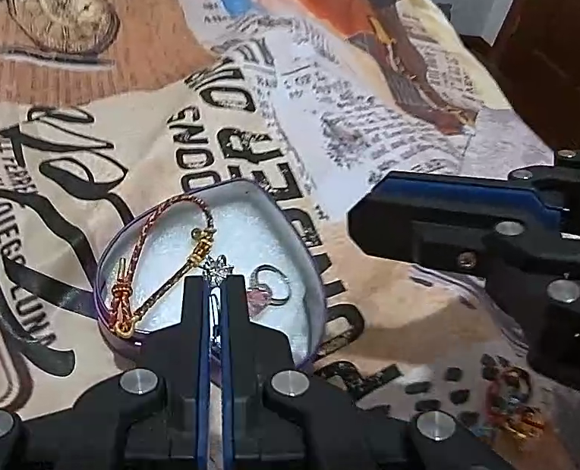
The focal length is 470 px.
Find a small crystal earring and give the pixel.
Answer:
(219, 270)

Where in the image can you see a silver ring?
(275, 283)

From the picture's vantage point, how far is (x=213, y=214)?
224 mm

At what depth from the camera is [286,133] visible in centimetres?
31.2

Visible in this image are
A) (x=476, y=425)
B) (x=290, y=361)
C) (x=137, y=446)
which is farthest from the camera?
(x=476, y=425)

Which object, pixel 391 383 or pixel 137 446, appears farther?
pixel 391 383

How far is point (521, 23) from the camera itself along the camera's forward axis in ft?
5.976

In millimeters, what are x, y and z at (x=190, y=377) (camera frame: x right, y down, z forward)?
(-18, 28, 86)

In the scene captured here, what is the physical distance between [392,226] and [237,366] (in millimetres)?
61

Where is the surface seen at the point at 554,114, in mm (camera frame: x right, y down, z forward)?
(1197, -480, 1787)

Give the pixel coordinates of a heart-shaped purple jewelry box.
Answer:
(289, 238)

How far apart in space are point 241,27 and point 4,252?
37.7 centimetres

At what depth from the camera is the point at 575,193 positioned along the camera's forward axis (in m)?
0.122

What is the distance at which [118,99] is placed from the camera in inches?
13.91

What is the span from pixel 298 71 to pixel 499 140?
18.8cm

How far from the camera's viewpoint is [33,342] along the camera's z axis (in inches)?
7.32

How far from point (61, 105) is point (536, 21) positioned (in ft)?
6.895

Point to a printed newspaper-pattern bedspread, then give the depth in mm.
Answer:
(80, 49), 401 mm

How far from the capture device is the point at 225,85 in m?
0.318

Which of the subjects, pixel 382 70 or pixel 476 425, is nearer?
pixel 476 425

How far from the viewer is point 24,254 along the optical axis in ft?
0.641

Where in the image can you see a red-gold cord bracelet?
[152, 227]
